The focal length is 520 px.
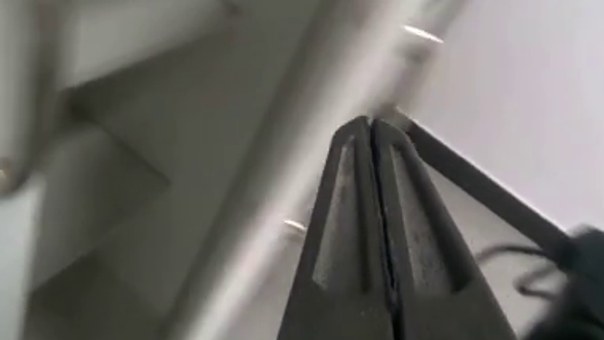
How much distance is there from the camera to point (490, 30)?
1.18 metres

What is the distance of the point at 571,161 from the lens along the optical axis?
125.3 centimetres

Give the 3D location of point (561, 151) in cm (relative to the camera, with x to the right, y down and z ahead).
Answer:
(64.5, -4.6, 124.8)

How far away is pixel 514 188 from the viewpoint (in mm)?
1236

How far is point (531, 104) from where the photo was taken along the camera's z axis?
4.035 ft

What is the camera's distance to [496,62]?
1.22 metres

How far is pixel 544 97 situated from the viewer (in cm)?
122.3

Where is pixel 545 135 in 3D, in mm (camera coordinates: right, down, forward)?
(605, -86, 1250)

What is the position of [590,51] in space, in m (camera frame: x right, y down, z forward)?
(0.674, -0.277, 1.163)

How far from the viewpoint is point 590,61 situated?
1.17 metres

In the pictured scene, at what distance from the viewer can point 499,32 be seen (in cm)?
118.7

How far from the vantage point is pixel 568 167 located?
124.6 cm
